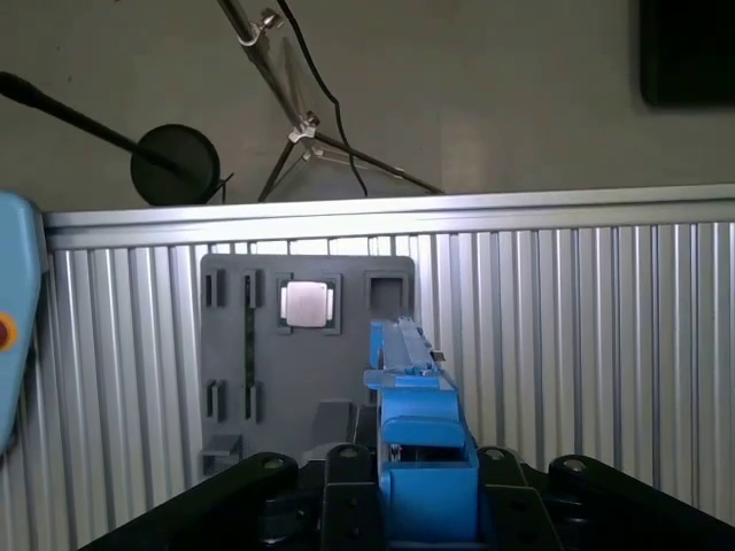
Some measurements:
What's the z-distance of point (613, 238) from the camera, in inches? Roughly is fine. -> 18 inches
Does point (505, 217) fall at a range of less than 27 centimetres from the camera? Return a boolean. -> false
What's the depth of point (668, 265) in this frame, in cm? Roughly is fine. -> 45 centimetres
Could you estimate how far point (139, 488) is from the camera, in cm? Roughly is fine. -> 45 centimetres
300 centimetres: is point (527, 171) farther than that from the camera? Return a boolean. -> false
